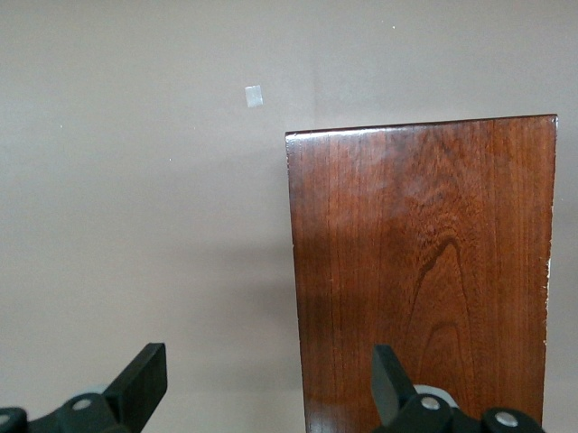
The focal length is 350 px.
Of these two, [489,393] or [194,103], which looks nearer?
[489,393]

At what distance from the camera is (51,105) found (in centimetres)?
55.8

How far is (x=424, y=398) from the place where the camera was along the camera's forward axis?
10.5cm

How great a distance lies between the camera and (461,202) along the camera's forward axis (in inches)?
13.44

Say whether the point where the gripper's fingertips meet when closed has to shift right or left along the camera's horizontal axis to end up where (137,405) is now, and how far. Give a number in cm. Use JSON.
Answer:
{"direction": "left", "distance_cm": 4.5}

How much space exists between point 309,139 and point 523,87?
0.39 m

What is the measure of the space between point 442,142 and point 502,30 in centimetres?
31.2

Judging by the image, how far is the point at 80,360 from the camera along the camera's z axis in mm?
626

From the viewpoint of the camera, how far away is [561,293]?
22.01 inches

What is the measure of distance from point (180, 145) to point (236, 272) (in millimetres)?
226

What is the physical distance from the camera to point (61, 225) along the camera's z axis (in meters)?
0.59

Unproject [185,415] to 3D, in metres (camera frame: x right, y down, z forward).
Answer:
(-0.194, 0.356, 0.633)

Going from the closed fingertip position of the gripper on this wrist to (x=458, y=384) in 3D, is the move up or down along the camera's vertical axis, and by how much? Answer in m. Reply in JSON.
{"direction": "down", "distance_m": 0.115}

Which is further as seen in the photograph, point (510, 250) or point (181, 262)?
point (181, 262)

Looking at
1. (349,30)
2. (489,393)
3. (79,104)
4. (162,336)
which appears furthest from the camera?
(162,336)

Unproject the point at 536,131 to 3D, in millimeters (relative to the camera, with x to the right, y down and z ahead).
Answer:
(232, -84, 328)

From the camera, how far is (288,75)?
1.746ft

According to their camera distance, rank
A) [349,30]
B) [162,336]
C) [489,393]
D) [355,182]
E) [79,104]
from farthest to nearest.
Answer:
[162,336] → [79,104] → [349,30] → [489,393] → [355,182]

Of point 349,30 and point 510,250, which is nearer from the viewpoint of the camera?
point 510,250

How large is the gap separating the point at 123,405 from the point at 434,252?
31.0 centimetres

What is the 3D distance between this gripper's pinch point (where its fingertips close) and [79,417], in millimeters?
81

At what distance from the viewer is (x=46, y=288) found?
1.995 feet

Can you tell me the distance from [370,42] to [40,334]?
74.5 centimetres

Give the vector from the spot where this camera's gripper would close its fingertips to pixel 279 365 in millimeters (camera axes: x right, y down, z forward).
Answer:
(-11, 191, 444)

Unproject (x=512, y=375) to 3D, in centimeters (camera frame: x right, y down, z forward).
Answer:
(23.5, 16.5, 36.9)

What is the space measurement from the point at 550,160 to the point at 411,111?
0.24 metres

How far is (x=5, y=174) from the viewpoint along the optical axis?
579 millimetres
